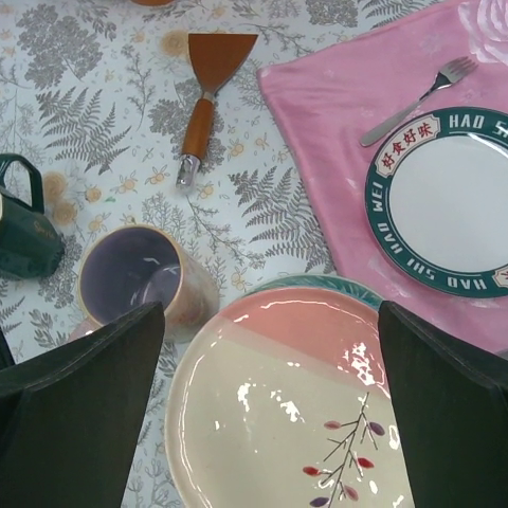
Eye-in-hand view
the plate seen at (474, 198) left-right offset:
Right by 20.1 cm.
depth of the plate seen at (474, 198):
41.3 cm.
